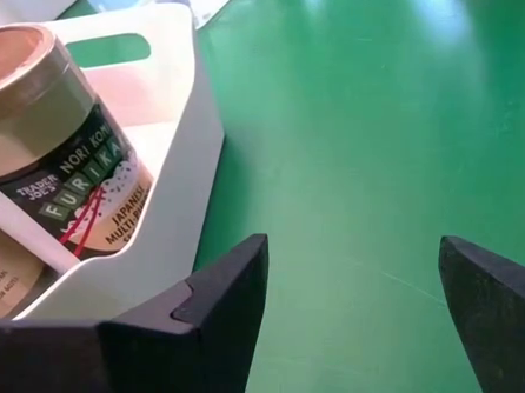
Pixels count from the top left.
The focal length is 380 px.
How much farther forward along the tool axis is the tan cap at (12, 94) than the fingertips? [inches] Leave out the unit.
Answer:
0.5
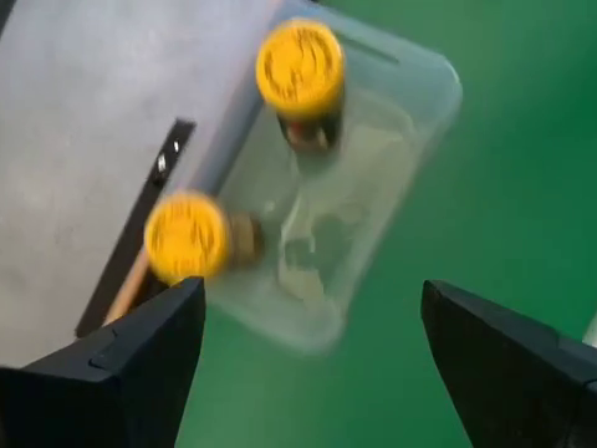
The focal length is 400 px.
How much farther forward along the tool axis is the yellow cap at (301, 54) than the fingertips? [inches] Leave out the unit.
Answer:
5.4
